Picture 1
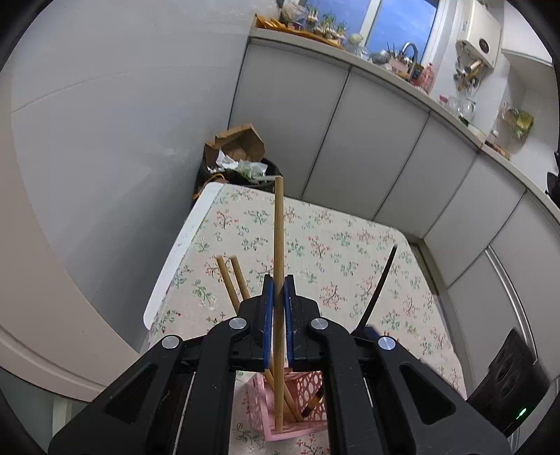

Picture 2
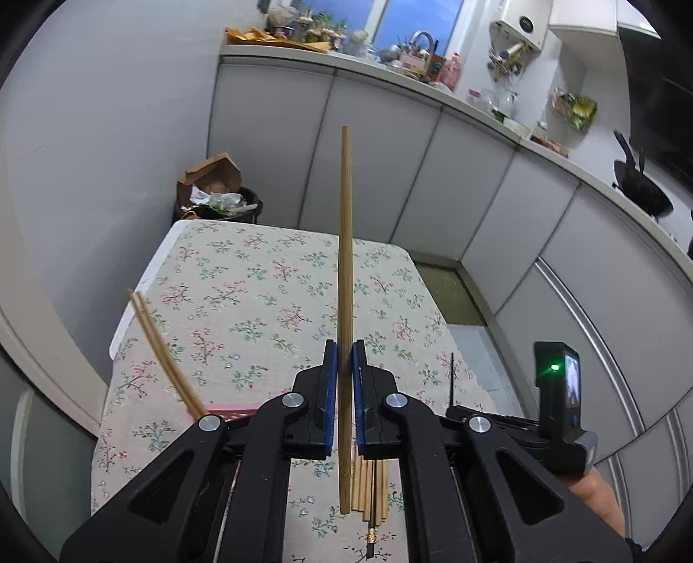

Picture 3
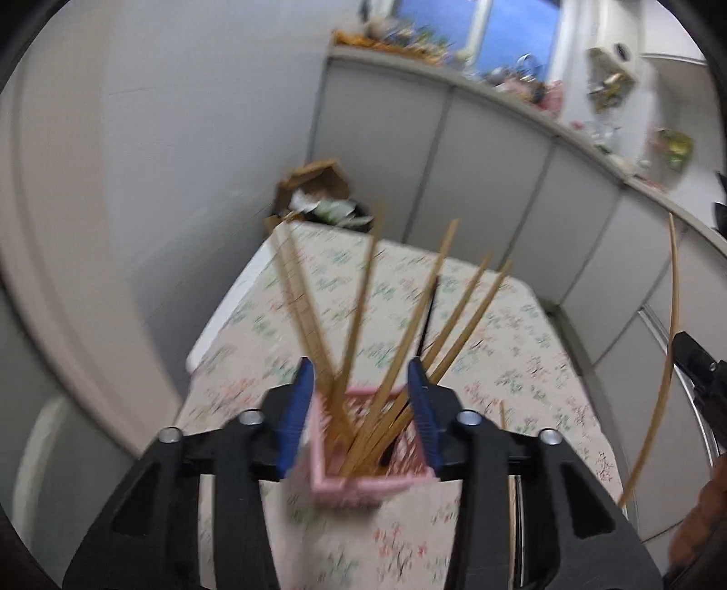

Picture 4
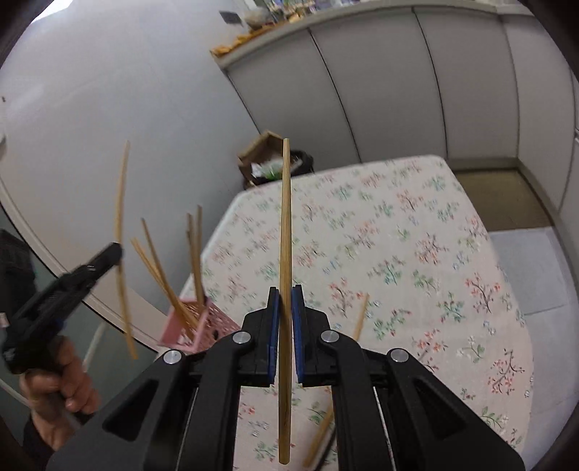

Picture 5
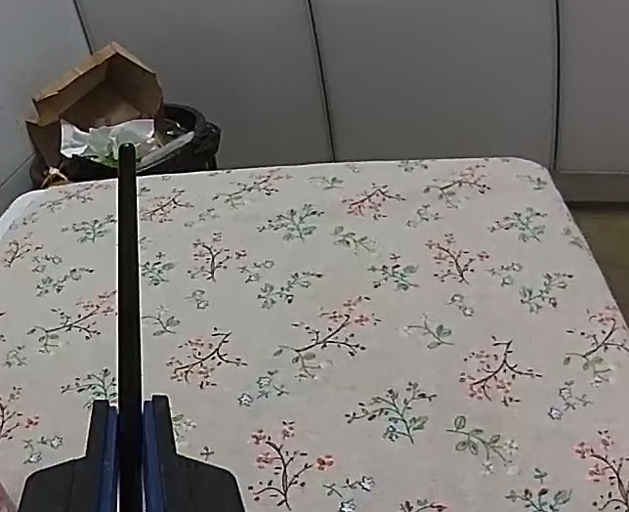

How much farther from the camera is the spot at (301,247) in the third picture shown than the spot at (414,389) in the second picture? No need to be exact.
10 centimeters
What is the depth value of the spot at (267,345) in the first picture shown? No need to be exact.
Approx. 7 centimeters
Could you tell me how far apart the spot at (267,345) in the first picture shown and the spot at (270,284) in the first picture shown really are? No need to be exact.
Approx. 4 centimeters
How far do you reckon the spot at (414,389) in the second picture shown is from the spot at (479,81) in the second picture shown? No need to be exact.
Approx. 165 centimeters
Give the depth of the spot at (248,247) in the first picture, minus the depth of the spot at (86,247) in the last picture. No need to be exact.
-14 centimeters
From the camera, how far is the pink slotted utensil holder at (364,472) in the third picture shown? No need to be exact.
Approx. 18 centimeters
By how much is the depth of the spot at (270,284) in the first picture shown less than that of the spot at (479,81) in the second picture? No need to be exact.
97 centimeters
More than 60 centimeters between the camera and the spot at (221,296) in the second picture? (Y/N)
N
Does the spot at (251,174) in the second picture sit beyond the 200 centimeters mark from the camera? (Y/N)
N
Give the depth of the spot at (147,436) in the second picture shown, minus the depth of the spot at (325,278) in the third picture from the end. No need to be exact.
-23 centimeters
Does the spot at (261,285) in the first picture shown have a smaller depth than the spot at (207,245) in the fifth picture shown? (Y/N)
Y
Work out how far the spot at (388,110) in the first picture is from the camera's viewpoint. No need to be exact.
Approx. 70 centimeters
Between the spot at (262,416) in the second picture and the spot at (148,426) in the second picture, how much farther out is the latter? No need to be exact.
Approx. 15 centimeters
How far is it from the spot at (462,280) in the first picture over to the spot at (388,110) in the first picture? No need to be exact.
Approx. 85 centimeters
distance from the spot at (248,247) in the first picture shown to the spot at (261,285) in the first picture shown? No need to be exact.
Approx. 9 centimeters
